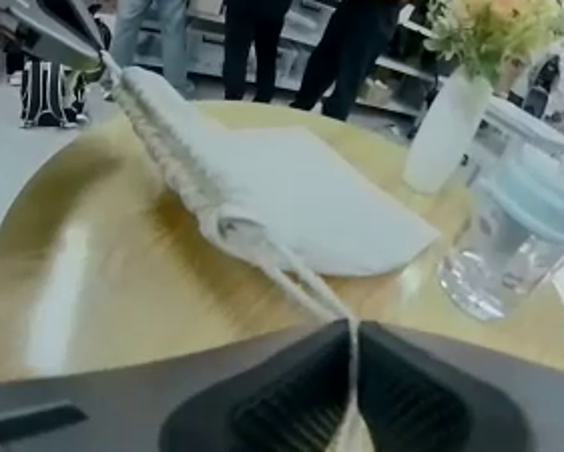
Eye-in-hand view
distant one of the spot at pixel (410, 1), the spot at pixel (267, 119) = The spot at pixel (410, 1).
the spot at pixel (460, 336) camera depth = 237 mm.
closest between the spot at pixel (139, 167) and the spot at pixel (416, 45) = The spot at pixel (139, 167).
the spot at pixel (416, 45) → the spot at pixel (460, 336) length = 3242 mm.
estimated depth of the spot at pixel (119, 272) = 230 mm.
